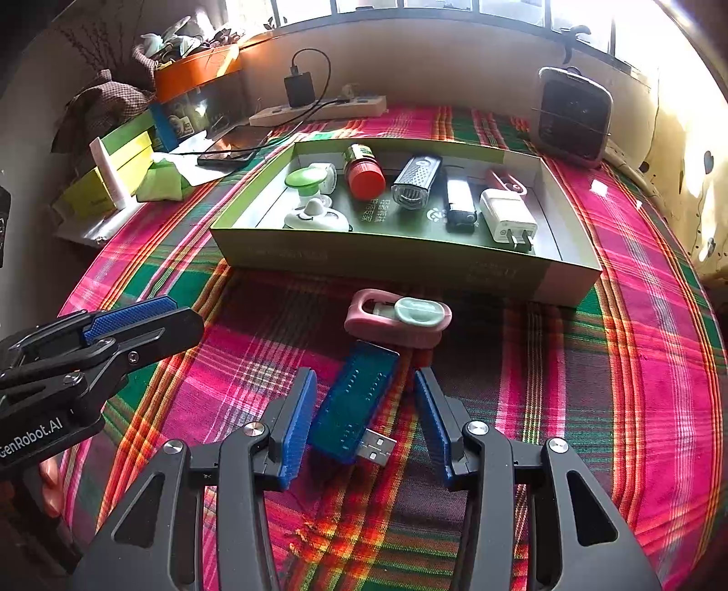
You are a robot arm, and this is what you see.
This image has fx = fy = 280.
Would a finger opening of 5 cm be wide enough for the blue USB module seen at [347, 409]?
Yes.
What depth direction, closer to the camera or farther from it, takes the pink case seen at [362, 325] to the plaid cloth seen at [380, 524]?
Closer.
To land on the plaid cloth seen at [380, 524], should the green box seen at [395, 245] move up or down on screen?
Down.
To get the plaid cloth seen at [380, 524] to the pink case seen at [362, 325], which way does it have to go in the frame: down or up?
Up.
